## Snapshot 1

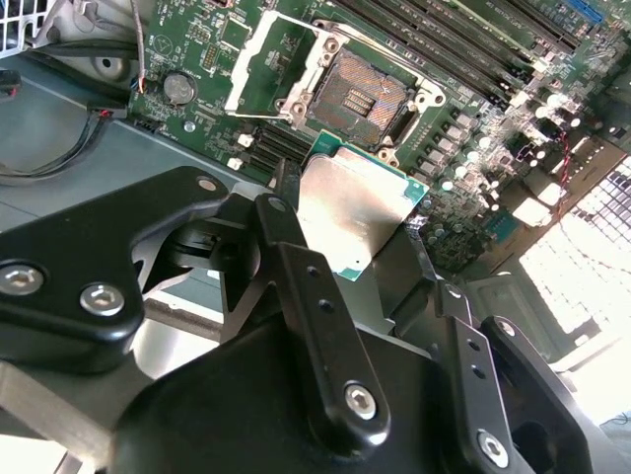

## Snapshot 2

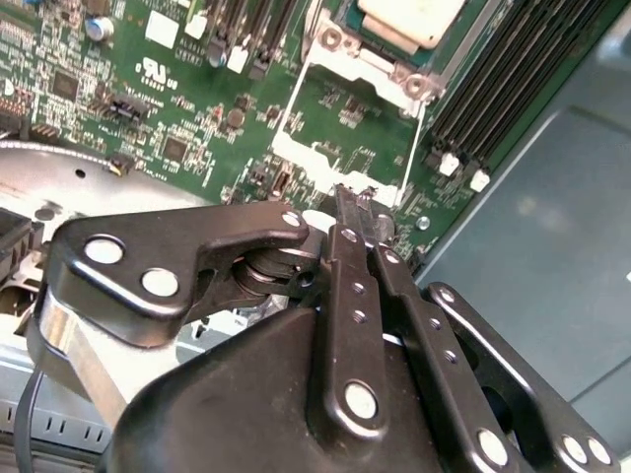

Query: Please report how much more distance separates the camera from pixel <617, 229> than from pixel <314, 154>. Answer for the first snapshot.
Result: Close to 20 cm.
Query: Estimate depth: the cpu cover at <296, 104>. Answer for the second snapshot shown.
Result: Depth: 20 cm.
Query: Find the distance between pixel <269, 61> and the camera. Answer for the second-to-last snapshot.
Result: I'd say 26 cm.
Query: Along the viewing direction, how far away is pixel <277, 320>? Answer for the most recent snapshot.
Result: Depth: 8 cm.
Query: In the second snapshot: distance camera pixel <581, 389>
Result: 13 cm.
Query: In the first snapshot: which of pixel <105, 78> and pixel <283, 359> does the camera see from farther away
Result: pixel <105, 78>
